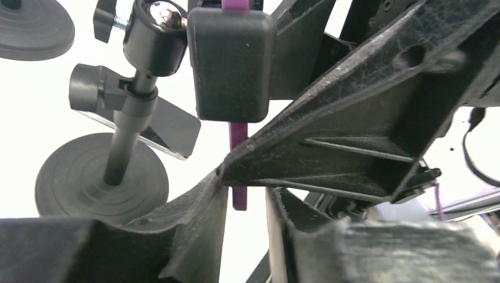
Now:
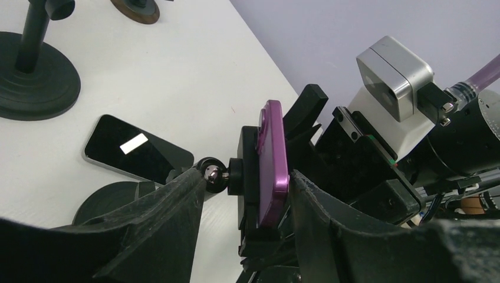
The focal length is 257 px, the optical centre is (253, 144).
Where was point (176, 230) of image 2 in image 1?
on the gripper
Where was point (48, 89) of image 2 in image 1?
[34, 29]
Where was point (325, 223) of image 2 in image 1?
on the gripper
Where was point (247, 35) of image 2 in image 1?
hidden
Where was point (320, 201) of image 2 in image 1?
on the gripper
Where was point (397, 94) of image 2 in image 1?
out of view
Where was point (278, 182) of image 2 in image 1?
moved
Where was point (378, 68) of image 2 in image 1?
out of view
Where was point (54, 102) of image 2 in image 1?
[40, 43]
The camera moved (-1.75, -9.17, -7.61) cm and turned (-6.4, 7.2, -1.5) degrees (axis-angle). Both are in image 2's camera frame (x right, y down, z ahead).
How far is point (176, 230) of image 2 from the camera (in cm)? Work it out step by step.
Same point in image 1: it moves with the camera, so can't triangulate
Estimated depth ≈ 9.7 cm
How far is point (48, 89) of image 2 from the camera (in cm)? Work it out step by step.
Same point in image 1: (34, 29)
Lens distortion: small
Without the rotation = (34, 29) rotated by (6.4, -7.2, 1.5) degrees = (-43, -34)
Parallax in y = -34 - 89 = -123 px
Pixels from centre = -34 - 144 = -178 px
Depth = (focal length * move down - pixels from centre * move ahead) / parallax = (257 * (-9.17) - (-178) * (-7.61)) / (-123) = (-2356.69 - 1354.58) / (-123) = -3711.27 / (-123) = 30.2 cm
